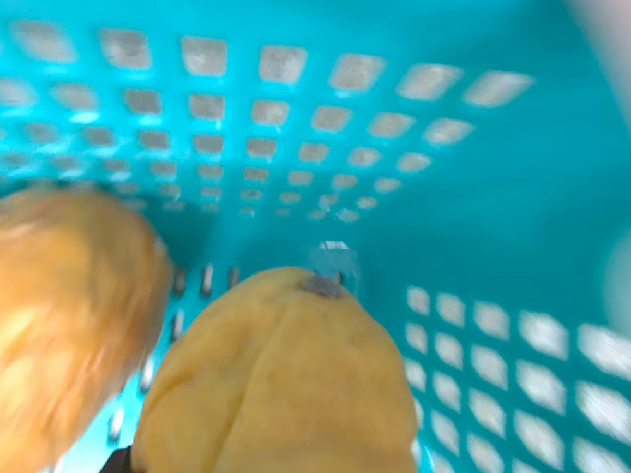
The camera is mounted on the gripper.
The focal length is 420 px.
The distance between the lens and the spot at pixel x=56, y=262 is 0.083 m.
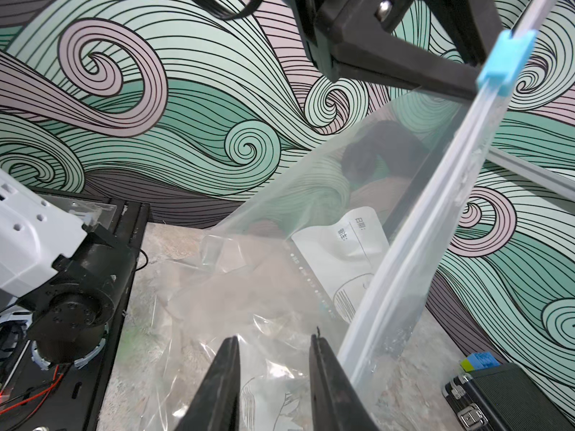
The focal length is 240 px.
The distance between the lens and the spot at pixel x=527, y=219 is 0.563 m.
